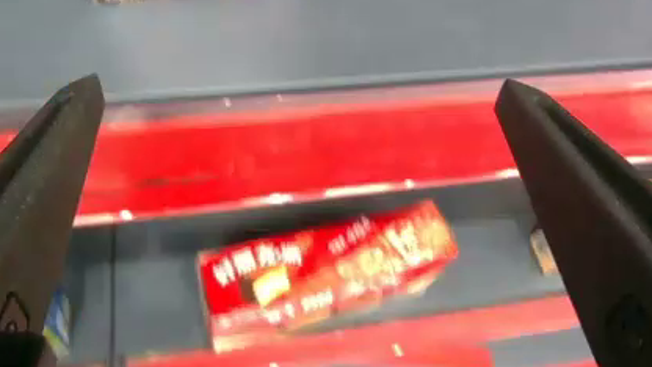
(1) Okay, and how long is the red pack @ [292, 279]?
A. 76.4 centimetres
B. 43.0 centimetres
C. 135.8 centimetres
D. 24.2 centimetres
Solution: D
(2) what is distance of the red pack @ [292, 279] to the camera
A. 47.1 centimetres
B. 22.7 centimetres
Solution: A
